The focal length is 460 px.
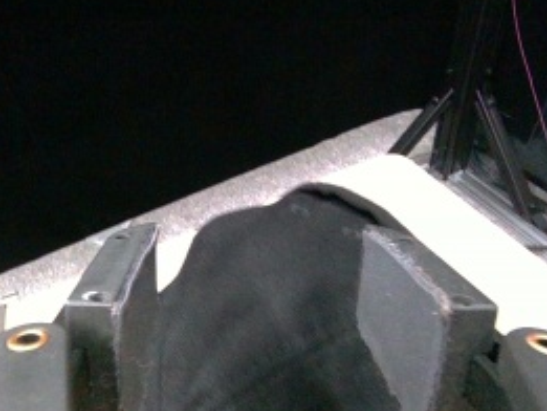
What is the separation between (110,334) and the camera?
2.68 inches

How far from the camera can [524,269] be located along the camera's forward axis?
0.461 metres

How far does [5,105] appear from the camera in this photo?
899 millimetres

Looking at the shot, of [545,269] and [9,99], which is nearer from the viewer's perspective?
[545,269]

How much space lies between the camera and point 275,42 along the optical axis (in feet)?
3.654

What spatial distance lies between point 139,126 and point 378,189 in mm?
709

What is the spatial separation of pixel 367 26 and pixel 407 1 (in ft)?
0.369

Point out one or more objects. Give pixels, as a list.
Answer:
- cap [273,328]

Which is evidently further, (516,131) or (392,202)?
(516,131)

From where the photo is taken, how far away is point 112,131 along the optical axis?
1047 millimetres

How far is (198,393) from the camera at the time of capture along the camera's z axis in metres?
0.128

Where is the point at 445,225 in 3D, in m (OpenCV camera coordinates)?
(0.178, 0.022, 0.506)

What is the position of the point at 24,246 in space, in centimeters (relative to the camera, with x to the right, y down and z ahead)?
(-66.0, 10.8, 112.7)

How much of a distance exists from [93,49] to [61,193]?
1.221 ft

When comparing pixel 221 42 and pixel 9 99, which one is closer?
pixel 9 99

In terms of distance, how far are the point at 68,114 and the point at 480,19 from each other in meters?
1.042

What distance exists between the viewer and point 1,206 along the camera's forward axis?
1.029 m

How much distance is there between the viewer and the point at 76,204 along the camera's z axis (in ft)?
3.673
